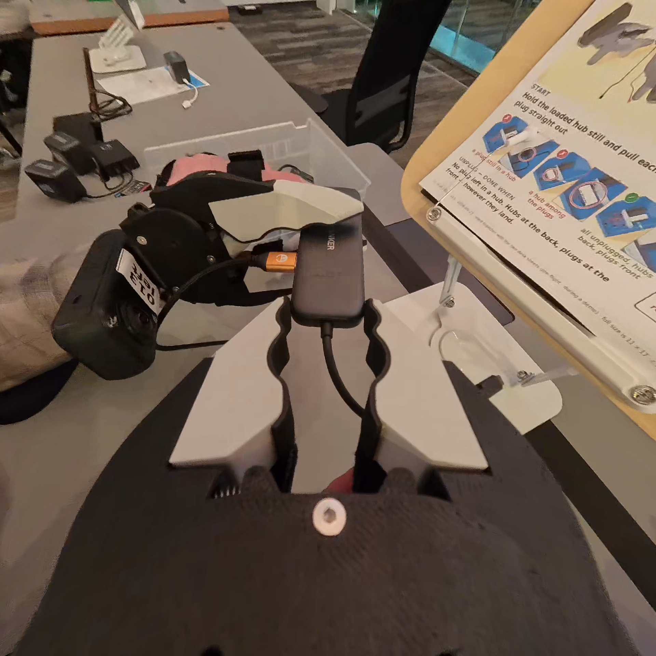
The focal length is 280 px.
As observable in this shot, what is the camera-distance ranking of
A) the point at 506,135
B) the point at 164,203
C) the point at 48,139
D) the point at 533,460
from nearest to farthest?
1. the point at 533,460
2. the point at 164,203
3. the point at 506,135
4. the point at 48,139

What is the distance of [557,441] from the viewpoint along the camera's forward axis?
32.2cm

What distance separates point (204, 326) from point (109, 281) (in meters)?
0.249

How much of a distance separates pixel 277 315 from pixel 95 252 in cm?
13.9

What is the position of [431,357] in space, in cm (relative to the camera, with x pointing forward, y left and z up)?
(9.4, -3.5, -1.0)

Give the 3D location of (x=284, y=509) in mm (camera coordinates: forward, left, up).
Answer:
(51, 8, -33)

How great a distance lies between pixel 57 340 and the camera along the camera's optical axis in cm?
12.0

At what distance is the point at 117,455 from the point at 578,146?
0.321 meters

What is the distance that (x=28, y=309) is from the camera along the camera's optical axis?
25.3 centimetres

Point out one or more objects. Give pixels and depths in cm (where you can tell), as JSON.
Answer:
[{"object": "printed instruction sheet", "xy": [554, 170], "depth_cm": 21.3}, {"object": "tilted wooden board", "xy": [419, 177], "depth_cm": 27.7}, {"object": "clear plastic bin", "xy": [319, 156]}, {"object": "black office chair", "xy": [383, 85], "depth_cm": 107.5}, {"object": "grey table", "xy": [248, 106], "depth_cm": 83.6}]

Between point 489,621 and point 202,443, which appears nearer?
point 489,621

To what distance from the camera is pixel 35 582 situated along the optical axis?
24.3cm

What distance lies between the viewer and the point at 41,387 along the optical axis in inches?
12.49

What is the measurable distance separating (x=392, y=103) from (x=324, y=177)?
3.363 ft

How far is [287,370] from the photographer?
0.355 meters

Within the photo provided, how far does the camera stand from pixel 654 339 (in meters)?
0.168

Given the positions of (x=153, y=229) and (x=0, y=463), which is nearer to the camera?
(x=153, y=229)

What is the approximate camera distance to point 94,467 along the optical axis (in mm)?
290
